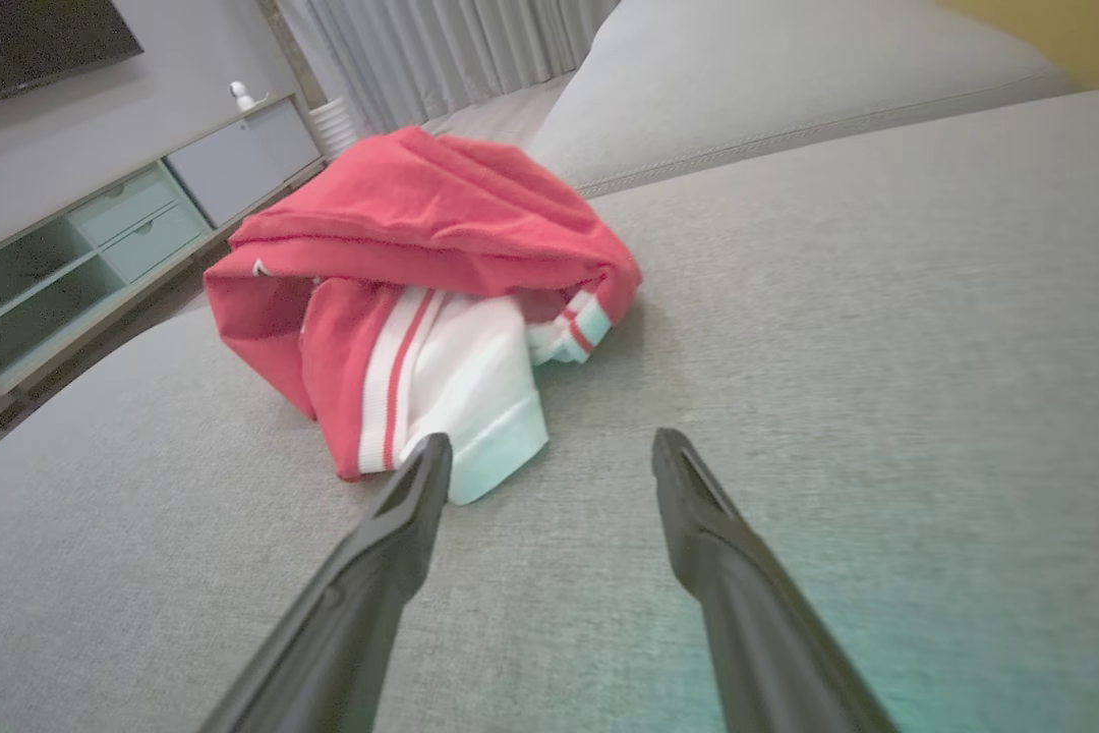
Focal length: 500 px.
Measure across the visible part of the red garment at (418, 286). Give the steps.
Actual size ~ 15.3 cm
Opposite edges: (273, 385), (567, 185)
Size in pixels = sqrt((567 - 273)**2 + (385 - 185)**2) = 356 px
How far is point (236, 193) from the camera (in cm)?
216.4
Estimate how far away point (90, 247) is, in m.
1.666
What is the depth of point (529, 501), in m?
0.161
